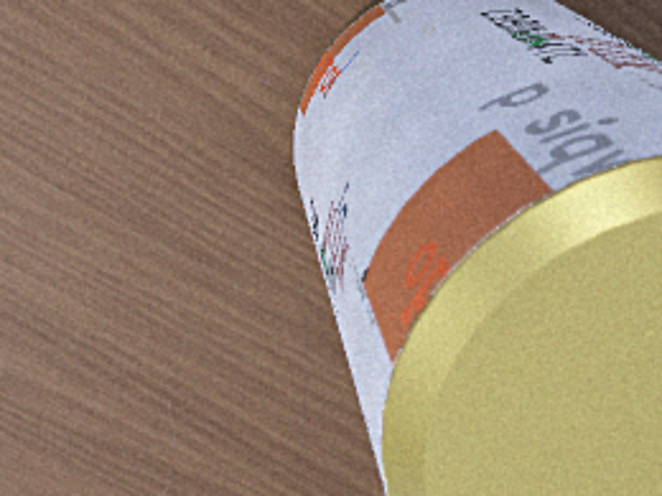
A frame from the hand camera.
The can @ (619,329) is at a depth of 12.3 cm.
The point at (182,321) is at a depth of 25.1 cm.
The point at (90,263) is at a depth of 24.3 cm.
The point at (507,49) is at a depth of 16.9 cm.
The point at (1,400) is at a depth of 25.3 cm.
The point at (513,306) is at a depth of 12.0 cm.
